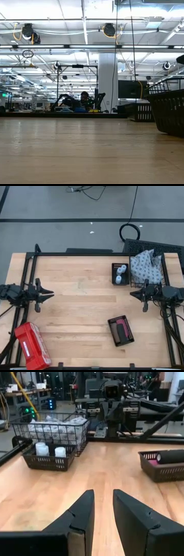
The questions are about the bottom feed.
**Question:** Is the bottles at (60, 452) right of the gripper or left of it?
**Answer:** left

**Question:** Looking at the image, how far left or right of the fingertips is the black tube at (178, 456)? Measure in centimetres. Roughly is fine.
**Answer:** 23 right

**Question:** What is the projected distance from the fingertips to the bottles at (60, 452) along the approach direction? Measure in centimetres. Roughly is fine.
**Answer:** 40

